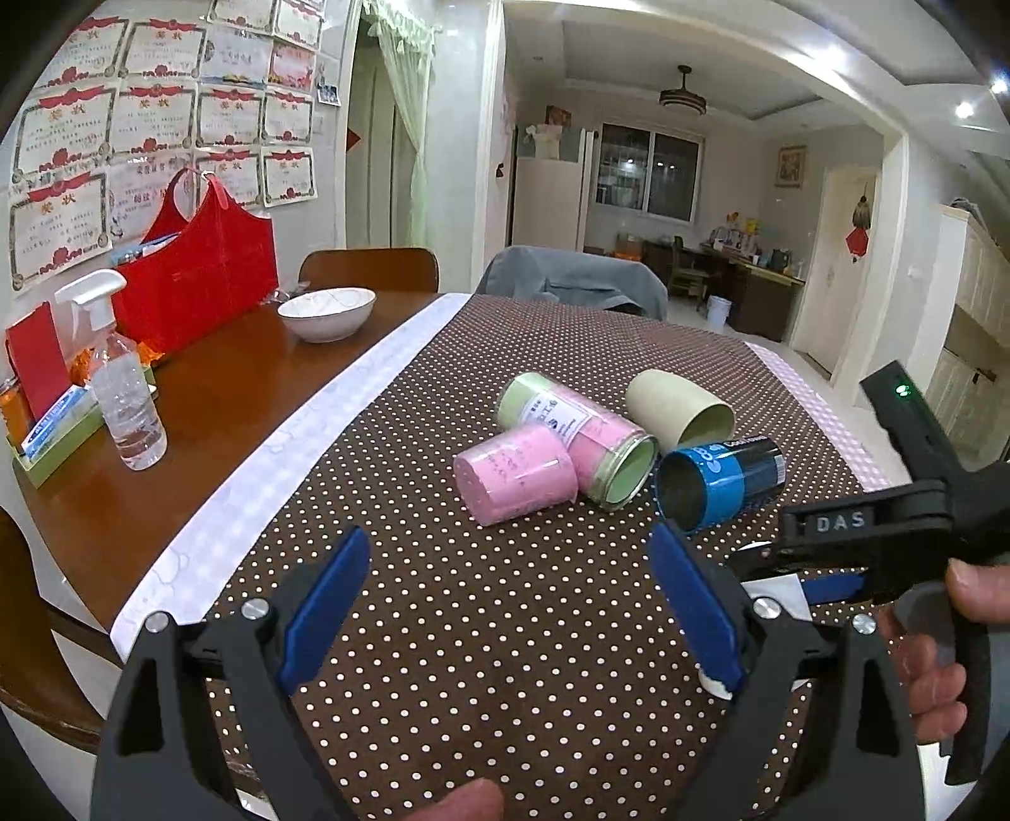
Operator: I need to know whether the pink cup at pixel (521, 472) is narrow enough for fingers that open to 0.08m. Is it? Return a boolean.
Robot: true
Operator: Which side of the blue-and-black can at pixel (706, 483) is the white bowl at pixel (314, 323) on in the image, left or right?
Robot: left
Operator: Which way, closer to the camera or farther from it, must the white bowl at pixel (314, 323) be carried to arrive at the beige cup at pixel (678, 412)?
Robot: closer
